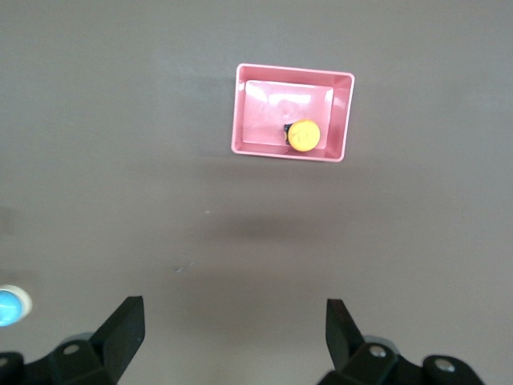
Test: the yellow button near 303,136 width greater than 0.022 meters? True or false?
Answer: True.
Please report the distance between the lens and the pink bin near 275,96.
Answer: 0.447 meters.
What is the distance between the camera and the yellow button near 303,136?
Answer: 0.381 meters.
